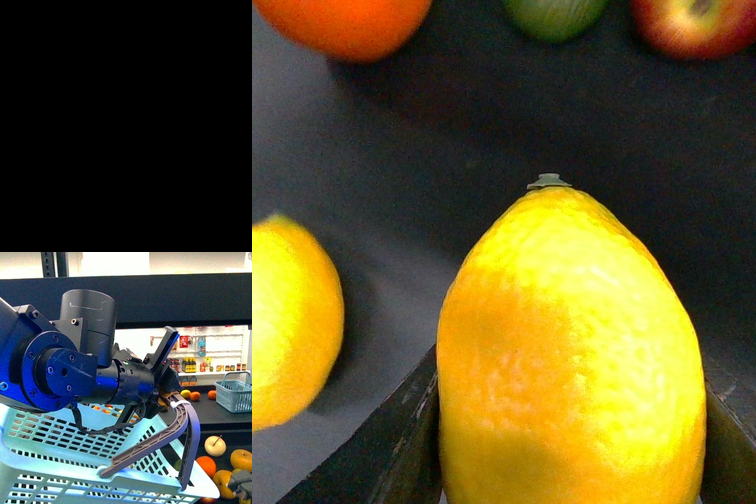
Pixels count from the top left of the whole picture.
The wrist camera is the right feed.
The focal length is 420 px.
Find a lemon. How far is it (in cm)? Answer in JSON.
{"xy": [573, 358], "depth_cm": 6.6}
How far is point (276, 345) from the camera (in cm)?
16.1
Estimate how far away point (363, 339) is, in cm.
21.6
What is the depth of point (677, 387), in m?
0.069
